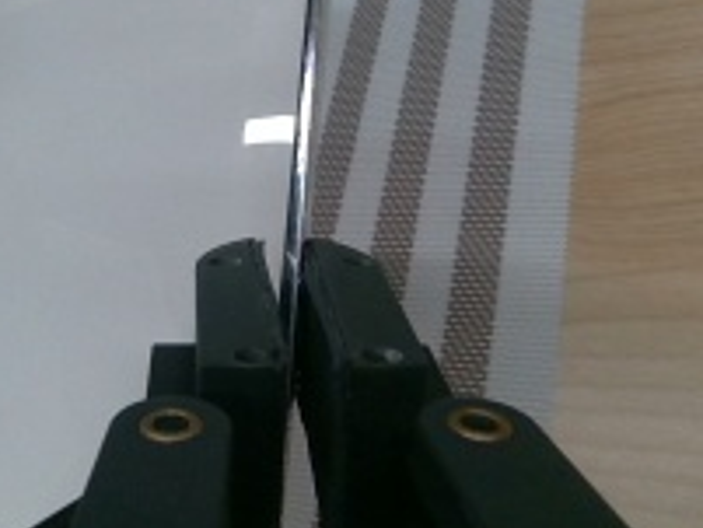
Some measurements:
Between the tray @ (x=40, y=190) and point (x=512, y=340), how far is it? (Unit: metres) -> 0.117 metres
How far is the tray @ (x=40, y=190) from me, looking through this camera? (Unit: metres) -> 0.173 metres
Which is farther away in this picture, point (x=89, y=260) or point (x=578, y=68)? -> point (x=578, y=68)
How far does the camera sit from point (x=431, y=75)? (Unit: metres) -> 0.234 metres
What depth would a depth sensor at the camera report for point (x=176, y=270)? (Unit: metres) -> 0.154 metres
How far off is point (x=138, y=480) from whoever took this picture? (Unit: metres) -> 0.062 metres
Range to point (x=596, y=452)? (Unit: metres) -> 0.169 metres
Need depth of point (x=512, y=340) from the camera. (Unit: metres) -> 0.186 metres
